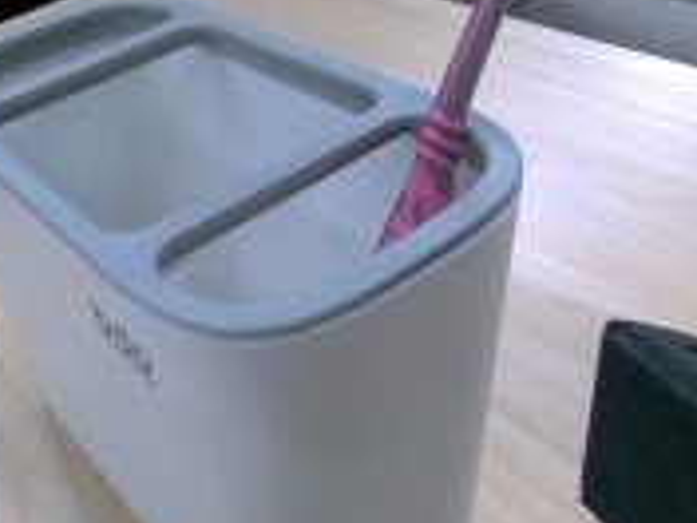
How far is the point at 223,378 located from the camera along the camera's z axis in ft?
0.44

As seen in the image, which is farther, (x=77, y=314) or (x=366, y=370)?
(x=77, y=314)

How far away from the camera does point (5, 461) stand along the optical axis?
251 millimetres

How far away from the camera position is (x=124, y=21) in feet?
0.79

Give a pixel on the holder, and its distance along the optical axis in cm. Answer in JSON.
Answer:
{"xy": [263, 358], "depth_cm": 13.1}

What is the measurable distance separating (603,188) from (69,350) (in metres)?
0.23

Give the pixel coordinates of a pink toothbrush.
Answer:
(481,37)

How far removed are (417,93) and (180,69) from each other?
0.08m

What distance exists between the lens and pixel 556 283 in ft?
1.01

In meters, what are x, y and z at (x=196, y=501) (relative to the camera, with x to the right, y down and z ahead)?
(-0.031, 0.049, 0.170)

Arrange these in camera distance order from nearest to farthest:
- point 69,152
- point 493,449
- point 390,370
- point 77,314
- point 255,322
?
point 255,322
point 390,370
point 77,314
point 69,152
point 493,449

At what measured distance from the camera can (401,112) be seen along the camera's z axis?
17.7 centimetres

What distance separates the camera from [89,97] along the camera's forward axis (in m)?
0.21

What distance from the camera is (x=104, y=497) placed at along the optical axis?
23.9cm

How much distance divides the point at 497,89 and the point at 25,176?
29.7 cm

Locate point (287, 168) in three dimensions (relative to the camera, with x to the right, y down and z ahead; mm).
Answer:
(-12, -17, 163)

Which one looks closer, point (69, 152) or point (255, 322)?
point (255, 322)

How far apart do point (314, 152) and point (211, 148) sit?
9.2cm

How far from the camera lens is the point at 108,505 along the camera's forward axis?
237 millimetres
